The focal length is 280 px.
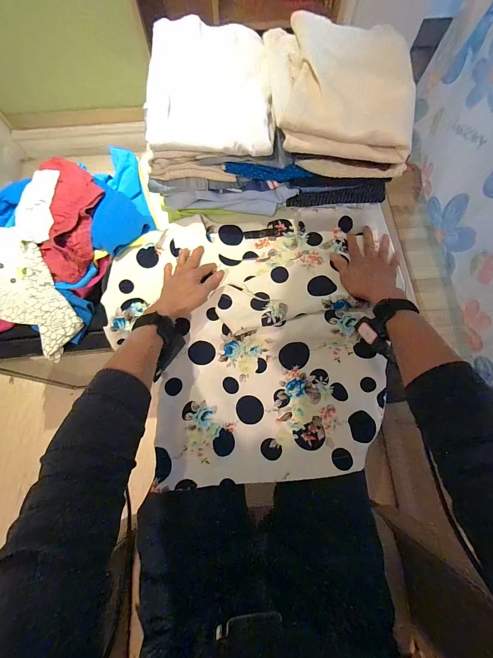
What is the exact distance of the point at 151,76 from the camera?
473mm

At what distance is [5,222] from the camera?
735 millimetres

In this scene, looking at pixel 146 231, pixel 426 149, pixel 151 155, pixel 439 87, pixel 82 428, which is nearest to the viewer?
pixel 82 428

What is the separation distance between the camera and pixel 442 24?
997 mm

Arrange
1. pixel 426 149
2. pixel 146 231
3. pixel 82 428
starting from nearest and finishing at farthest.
pixel 82 428
pixel 146 231
pixel 426 149

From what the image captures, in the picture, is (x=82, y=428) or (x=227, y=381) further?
(x=227, y=381)

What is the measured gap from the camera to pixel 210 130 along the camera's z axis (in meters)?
0.443

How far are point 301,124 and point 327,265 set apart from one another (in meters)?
0.240

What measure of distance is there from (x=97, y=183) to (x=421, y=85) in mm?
1246

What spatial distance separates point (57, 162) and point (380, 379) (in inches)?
34.33

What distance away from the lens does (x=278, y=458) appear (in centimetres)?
48.3

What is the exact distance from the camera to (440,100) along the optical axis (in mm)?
1009

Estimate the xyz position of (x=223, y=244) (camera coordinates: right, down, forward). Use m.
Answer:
(-0.049, -0.177, 0.587)

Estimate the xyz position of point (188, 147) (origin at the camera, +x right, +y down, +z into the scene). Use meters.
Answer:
(-0.090, -0.282, 0.434)

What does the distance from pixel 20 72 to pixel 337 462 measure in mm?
2037

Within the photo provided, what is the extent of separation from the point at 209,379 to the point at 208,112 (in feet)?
1.478

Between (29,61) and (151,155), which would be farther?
(29,61)

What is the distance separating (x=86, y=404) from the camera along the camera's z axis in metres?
0.310

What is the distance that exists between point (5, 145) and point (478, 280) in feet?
7.051

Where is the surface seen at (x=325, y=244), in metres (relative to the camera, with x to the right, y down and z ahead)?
(0.160, -0.171, 0.565)

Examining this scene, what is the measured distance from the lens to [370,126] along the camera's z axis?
424 millimetres

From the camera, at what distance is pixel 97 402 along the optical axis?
316 mm
